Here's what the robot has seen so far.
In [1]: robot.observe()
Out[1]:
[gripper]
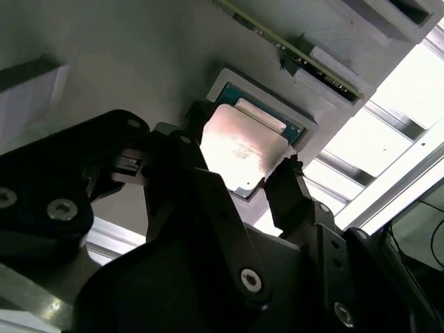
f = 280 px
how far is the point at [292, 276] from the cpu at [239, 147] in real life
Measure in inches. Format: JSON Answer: {"estimate_in": 3.1}
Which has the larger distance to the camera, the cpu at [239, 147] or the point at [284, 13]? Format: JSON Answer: {"estimate": "cpu at [239, 147]"}
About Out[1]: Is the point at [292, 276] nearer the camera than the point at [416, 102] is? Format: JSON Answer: {"estimate": true}
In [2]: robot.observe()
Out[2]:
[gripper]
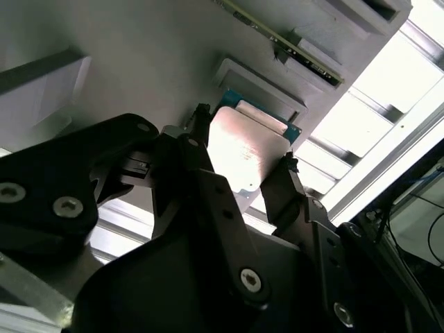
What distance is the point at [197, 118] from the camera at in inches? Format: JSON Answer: {"estimate_in": 5.3}
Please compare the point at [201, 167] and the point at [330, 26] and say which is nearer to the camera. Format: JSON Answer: {"estimate": "point at [201, 167]"}
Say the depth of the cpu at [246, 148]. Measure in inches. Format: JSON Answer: {"estimate_in": 5.6}
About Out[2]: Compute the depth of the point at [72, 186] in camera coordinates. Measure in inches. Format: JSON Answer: {"estimate_in": 2.7}
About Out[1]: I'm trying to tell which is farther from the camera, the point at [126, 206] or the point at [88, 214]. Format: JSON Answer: {"estimate": "point at [126, 206]"}
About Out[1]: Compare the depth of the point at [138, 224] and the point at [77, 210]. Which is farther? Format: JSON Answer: {"estimate": "point at [138, 224]"}
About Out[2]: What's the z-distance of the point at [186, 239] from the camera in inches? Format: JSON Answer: {"estimate_in": 3.0}
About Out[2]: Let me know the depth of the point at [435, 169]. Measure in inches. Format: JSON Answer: {"estimate_in": 35.5}
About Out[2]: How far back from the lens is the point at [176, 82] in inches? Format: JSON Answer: {"estimate_in": 6.6}
